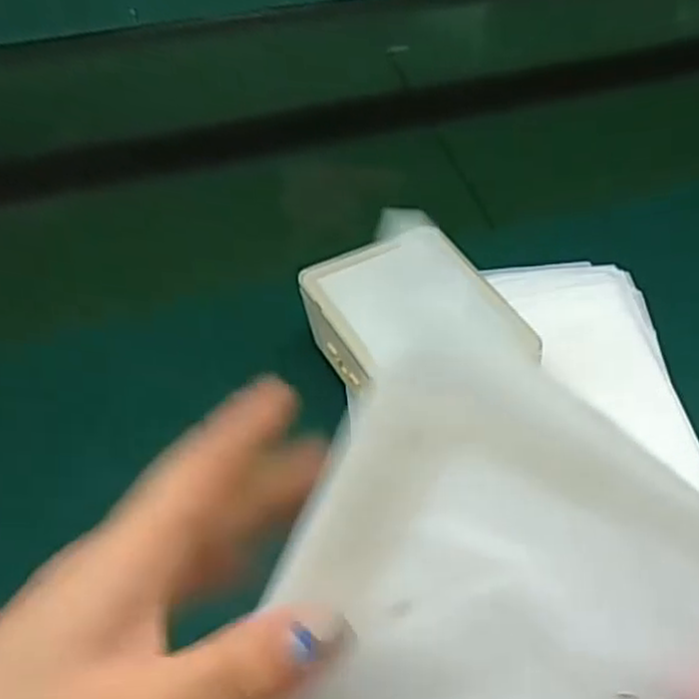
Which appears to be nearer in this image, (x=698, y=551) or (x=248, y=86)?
(x=698, y=551)

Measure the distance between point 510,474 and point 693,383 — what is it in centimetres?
48.9

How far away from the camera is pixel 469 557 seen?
19.6 cm

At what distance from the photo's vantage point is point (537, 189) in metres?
0.666

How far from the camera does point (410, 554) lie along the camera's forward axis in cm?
19.5

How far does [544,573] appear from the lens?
0.639ft

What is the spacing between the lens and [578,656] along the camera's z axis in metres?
0.193

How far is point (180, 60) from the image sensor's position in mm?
858

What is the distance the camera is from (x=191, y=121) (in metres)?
0.873

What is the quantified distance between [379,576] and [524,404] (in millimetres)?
62

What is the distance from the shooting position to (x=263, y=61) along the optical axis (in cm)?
89.2

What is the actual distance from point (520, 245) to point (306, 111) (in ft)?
1.249

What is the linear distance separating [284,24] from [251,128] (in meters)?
0.113

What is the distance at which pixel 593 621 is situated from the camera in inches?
7.56

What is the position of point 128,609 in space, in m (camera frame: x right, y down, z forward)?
(-0.055, 0.069, 0.198)

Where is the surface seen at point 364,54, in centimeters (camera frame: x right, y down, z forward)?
(3.2, -32.6, 92.1)

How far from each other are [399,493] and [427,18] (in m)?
0.821

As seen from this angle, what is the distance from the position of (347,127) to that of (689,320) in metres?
0.484

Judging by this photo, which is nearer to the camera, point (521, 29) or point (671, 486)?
point (671, 486)

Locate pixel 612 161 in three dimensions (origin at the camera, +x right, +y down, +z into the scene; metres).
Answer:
(0.245, -0.170, 0.670)
